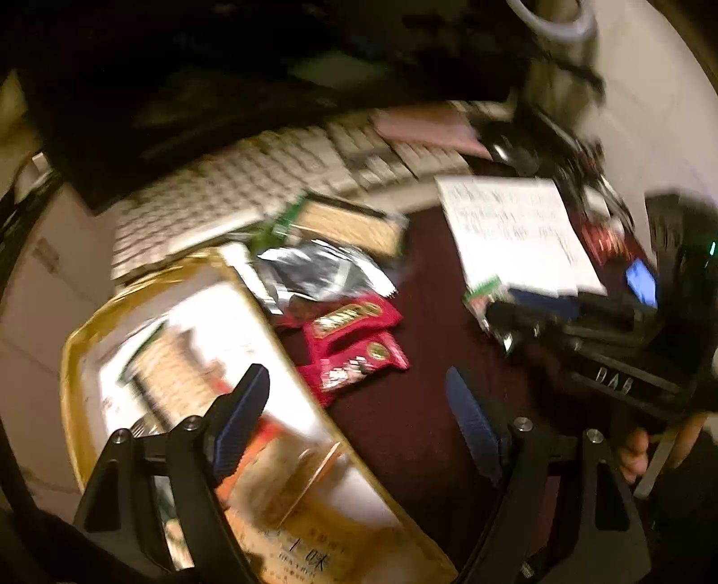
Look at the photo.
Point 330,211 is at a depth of 22.5 centimeters.
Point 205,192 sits 24.7 centimeters from the camera.
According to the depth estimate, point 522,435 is 6.4 centimeters from the camera.
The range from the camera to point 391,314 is 19.1 centimeters.
